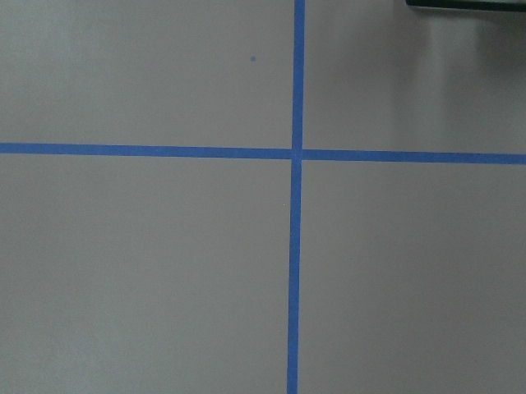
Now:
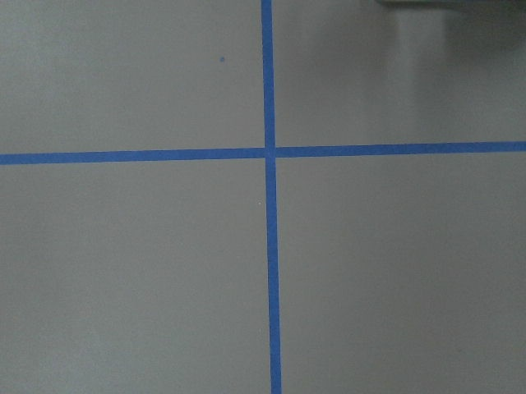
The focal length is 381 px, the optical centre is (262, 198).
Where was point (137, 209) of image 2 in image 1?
[161, 205]
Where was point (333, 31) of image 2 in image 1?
[365, 36]
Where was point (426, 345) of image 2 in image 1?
[444, 354]
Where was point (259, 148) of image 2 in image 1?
[285, 150]
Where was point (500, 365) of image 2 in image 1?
[516, 377]
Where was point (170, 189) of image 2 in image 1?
[195, 186]
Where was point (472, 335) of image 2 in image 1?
[490, 346]
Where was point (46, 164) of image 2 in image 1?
[72, 155]
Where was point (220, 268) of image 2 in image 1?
[241, 268]
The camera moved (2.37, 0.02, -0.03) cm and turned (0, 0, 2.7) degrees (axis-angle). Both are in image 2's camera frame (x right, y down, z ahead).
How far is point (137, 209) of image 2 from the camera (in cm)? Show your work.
In image 1: (161, 205)
Lens distortion: small
With the camera's turn undone = (161, 205) rotated by (0, 0, -2.7) degrees = (161, 210)
Parallax in x = 161 - 137 = 24 px
Pixels from centre = 161 - 262 = -101 px
Depth = (focal length * move right - pixels from centre * move ahead) / parallax = (381 * 2.37 - (-101) * (-0.03)) / 24 = (902.97 - 3.03) / 24 = 899.94 / 24 = 37.5 cm
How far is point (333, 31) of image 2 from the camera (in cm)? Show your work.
In image 1: (365, 36)
Lens distortion: small
With the camera's turn undone = (365, 36) rotated by (0, 0, -2.7) degrees = (357, 31)
Parallax in x = 357 - 333 = 24 px
Pixels from centre = 357 - 262 = 95 px
Depth = (focal length * move right - pixels from centre * move ahead) / parallax = (381 * 2.37 - 95 * (-0.03)) / 24 = (902.97 - (-2.85)) / 24 = 905.82 / 24 = 37.7 cm
